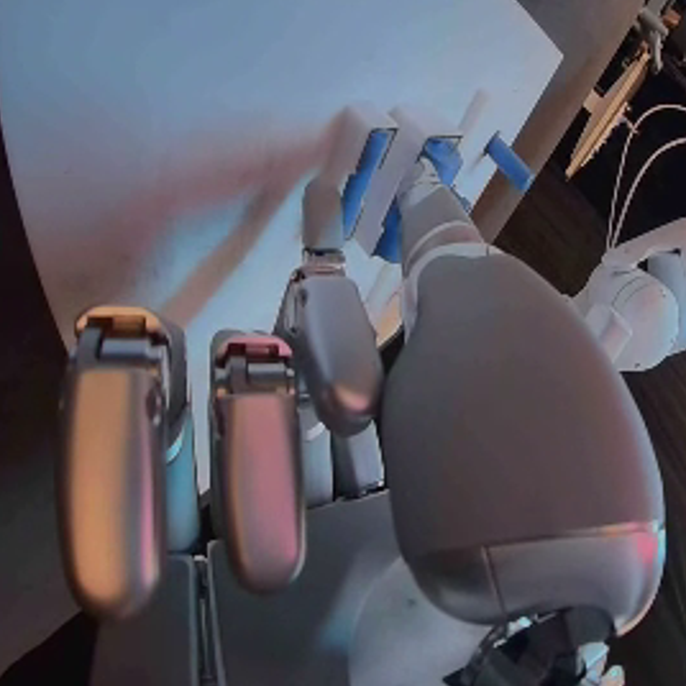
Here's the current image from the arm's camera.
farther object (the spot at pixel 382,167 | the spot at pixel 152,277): spot at pixel 382,167
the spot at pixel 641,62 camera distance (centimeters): 88
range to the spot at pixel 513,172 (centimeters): 22
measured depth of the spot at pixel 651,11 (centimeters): 63
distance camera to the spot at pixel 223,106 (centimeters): 9
